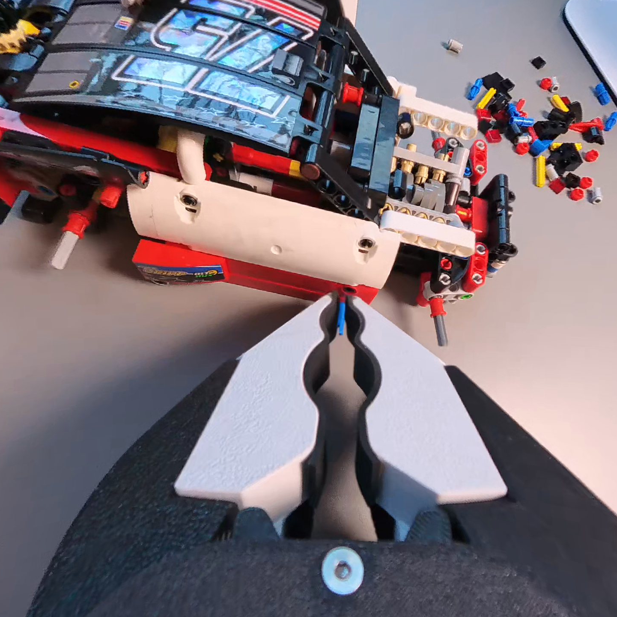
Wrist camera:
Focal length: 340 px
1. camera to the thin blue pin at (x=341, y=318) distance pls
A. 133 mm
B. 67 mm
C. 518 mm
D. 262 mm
A.
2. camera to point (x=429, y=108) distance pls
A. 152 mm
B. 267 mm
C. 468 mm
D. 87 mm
A.
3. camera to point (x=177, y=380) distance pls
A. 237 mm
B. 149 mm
B.
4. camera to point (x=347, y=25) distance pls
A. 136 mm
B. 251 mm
A.
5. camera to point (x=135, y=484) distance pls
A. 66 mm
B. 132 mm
A.
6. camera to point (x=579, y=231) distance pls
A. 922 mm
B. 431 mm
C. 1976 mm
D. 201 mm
D.
